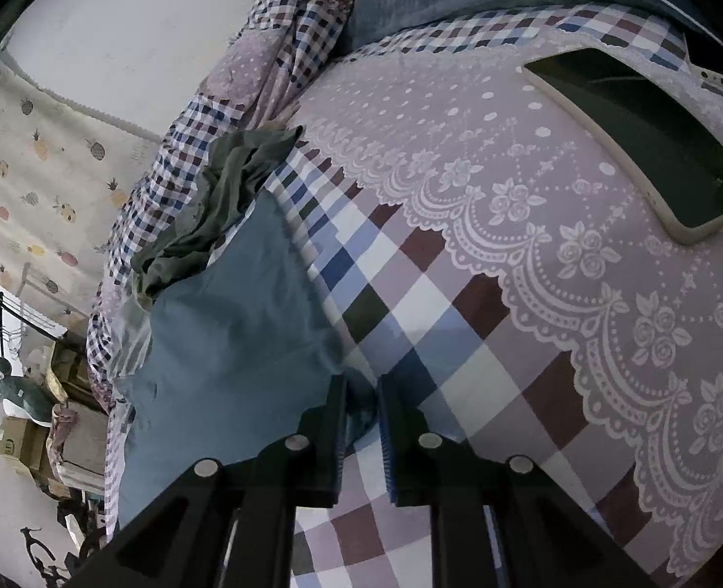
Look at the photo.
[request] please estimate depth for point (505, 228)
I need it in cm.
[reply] 11.5cm
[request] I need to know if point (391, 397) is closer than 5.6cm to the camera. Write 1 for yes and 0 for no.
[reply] 0
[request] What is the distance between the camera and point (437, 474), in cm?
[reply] 6.3cm
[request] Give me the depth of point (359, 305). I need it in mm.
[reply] 160mm
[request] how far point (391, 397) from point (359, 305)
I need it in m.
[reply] 0.067m
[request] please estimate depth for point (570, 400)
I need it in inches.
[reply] 2.9in
